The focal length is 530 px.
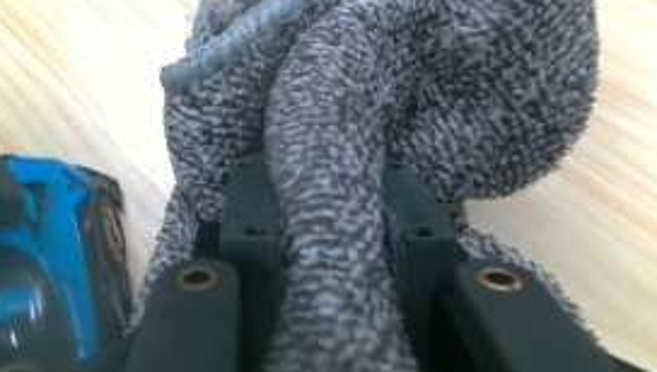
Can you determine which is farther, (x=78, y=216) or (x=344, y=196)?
(x=78, y=216)

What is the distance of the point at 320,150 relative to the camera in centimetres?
7.5

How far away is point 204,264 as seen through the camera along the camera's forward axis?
63 mm

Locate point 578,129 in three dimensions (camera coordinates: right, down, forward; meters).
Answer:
(0.044, -0.010, 0.097)

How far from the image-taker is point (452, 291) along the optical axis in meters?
0.07

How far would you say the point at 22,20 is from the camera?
7.35 inches

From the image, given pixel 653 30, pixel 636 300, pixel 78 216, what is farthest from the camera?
pixel 653 30

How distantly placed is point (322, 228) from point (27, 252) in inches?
3.54

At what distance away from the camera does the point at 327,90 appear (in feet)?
0.26

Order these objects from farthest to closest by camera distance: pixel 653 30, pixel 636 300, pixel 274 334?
pixel 653 30 → pixel 636 300 → pixel 274 334

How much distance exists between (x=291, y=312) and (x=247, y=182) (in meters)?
0.02

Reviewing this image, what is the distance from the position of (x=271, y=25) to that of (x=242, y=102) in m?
0.01

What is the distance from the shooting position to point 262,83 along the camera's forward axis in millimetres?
89

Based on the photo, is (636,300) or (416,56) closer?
(416,56)

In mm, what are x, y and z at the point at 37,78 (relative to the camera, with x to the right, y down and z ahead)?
(-104, -38, 176)

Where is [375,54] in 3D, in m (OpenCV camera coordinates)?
(0.007, -0.021, 0.085)

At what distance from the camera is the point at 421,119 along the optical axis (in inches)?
3.65

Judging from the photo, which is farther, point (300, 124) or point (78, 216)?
point (78, 216)

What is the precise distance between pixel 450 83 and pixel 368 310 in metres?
0.04

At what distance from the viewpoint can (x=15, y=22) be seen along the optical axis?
18.6 centimetres

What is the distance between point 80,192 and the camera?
13.3cm

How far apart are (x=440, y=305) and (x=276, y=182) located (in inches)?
1.09
